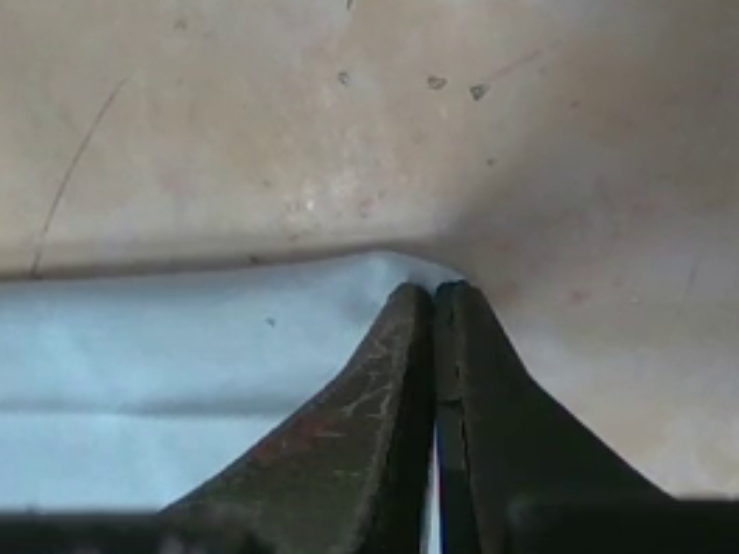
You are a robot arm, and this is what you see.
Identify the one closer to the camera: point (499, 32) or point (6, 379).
Point (499, 32)
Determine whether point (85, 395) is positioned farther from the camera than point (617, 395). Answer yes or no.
Yes
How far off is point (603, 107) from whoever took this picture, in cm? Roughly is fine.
13 cm
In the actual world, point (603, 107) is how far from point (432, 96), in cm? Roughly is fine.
2 cm
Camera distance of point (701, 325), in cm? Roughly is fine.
14 cm
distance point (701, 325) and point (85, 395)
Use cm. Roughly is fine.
10 cm
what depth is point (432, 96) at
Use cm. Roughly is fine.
14 cm
